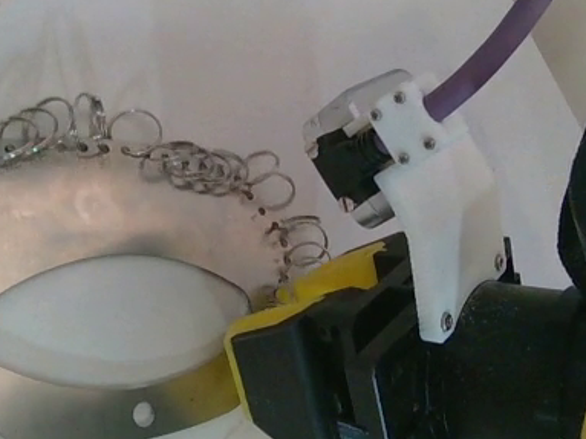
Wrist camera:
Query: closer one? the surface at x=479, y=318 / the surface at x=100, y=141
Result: the surface at x=479, y=318
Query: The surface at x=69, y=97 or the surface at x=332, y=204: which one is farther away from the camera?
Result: the surface at x=332, y=204
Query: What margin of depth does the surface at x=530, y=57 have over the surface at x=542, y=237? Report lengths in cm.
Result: roughly 9.5 centimetres
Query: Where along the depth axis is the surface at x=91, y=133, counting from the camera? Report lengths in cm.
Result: roughly 25.0 centimetres
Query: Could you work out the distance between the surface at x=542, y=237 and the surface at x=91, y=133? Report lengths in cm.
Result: roughly 34.9 centimetres
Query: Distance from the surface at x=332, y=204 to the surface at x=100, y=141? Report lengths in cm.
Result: roughly 13.2 centimetres
